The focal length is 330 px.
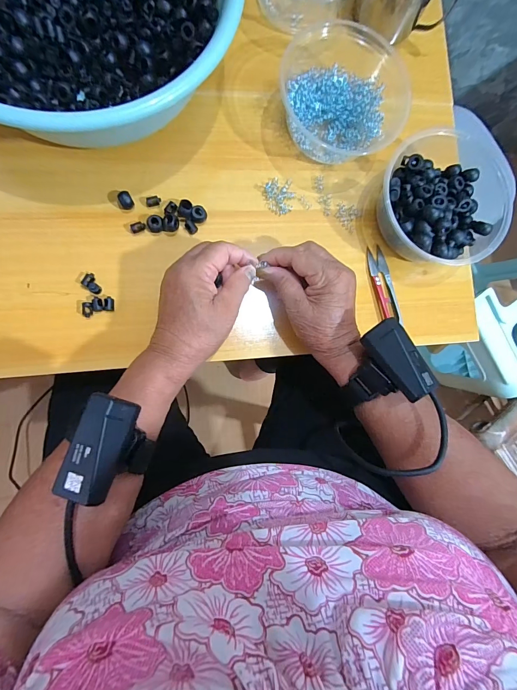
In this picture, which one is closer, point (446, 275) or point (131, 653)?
point (131, 653)

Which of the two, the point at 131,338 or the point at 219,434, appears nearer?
the point at 131,338

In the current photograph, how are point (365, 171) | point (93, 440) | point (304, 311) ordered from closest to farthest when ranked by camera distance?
point (93, 440) < point (304, 311) < point (365, 171)

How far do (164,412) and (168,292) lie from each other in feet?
0.34

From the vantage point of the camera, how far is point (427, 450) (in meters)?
0.28

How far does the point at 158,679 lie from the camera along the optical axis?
14.0cm

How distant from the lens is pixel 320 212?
37.7 cm

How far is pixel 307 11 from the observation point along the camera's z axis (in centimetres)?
38.8

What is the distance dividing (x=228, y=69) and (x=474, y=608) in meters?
0.51

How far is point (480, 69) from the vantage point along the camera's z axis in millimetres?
699

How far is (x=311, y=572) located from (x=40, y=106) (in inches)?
16.82

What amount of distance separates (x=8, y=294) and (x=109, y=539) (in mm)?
250

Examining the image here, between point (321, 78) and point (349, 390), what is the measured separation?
1.115ft

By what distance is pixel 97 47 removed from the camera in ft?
1.08

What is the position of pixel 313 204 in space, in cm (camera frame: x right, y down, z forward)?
(6.2, -16.0, 37.5)

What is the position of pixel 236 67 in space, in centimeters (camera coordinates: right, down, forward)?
(-2.5, -31.5, 37.5)

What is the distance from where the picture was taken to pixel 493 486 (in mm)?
258

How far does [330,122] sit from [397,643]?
0.44m

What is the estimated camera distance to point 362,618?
0.523ft

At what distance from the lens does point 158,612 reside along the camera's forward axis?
16.1 cm

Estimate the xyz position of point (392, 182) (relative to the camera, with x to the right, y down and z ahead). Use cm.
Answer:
(14.2, -17.1, 34.7)

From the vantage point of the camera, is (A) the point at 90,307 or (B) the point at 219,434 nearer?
(A) the point at 90,307

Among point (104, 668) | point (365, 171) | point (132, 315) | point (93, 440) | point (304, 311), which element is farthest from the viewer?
point (365, 171)
